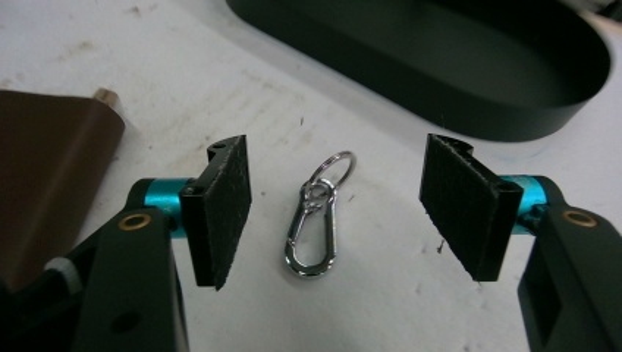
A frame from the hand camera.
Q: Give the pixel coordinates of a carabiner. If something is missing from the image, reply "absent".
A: x=316, y=220
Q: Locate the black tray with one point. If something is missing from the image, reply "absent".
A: x=470, y=66
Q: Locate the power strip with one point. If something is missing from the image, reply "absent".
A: absent
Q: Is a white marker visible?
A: No.
